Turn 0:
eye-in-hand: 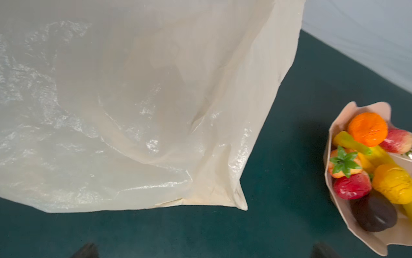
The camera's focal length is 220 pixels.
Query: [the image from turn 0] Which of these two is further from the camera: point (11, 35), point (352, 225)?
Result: point (352, 225)
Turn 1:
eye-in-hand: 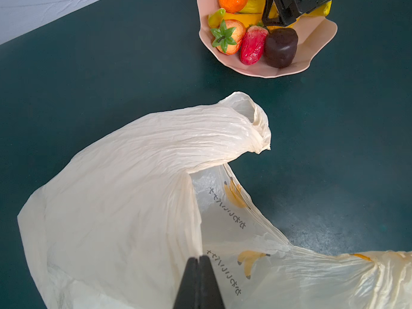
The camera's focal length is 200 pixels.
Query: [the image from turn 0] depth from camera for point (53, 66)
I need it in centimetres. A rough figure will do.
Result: 21
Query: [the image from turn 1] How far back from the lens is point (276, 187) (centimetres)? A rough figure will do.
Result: 36
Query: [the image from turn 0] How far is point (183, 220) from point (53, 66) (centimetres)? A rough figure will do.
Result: 24
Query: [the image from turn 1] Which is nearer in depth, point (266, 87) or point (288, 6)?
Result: point (288, 6)
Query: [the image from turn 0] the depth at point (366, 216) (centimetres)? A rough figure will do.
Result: 37
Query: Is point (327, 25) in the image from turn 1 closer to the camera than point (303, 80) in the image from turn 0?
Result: Yes.
